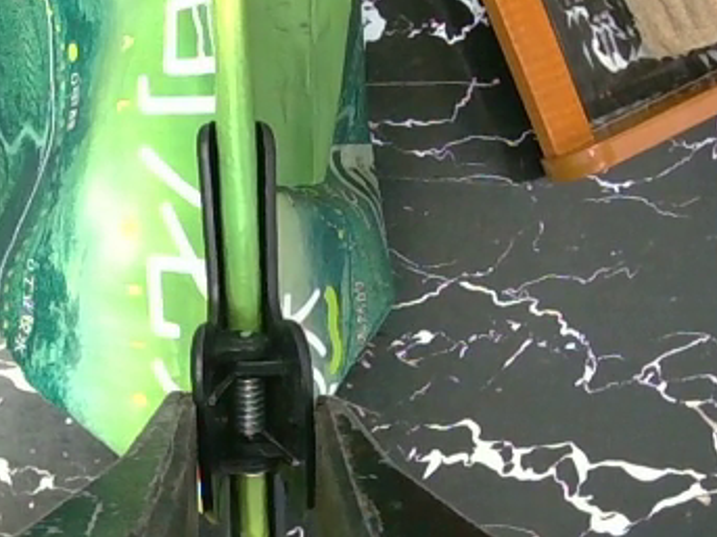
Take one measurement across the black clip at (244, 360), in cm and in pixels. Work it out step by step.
True size: about 2.0 cm
Edge pixels: (194, 364), (308, 356)
Size in the image = sqrt((308 - 194)^2 + (364 - 356)^2) = 114 px
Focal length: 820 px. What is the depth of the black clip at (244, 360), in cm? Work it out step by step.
Distance from the camera = focal length * true size / size in the image = 820 * 2.0 / 114 = 14.4 cm
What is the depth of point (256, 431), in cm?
14.6
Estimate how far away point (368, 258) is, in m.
0.23
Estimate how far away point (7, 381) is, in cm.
33.5
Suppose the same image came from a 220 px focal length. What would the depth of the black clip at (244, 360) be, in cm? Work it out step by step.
Distance from the camera = focal length * true size / size in the image = 220 * 2.0 / 114 = 3.9 cm
